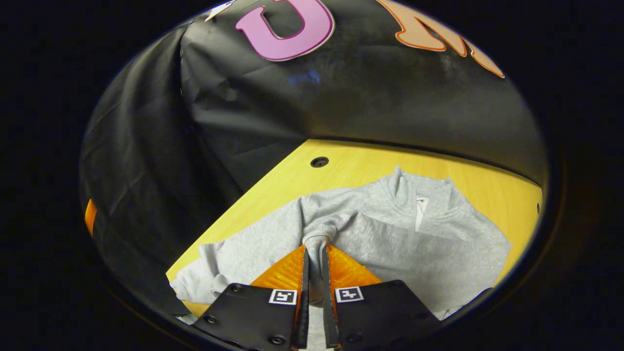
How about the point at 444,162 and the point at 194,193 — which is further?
the point at 194,193

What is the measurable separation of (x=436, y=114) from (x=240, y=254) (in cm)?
54.8

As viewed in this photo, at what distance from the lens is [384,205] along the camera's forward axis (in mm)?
262

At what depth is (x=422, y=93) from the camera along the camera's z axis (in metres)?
0.239

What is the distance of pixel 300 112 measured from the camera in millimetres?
437

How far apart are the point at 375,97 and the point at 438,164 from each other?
10.24 inches

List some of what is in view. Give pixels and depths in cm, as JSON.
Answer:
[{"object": "black booth wall", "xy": [390, 107], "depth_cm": 31.7}, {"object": "grey sweatshirt", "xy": [419, 243], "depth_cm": 16.8}, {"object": "yellow wooden table", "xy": [360, 165], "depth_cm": 39.5}]

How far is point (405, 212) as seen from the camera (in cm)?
23.9

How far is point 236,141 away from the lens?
538 mm

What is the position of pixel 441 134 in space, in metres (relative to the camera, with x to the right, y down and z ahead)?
(0.331, -0.131, 0.282)

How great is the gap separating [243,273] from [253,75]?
0.556 meters

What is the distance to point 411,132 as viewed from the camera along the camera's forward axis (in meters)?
0.336

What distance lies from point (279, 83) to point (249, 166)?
41.4cm

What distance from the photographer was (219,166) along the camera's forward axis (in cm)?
63.7

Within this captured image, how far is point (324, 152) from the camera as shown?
0.492m

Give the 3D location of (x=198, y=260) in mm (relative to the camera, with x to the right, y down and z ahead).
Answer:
(-237, 191, 216)

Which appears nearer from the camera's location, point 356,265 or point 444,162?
point 356,265

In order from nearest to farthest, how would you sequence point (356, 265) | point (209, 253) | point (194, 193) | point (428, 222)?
point (356, 265)
point (428, 222)
point (209, 253)
point (194, 193)
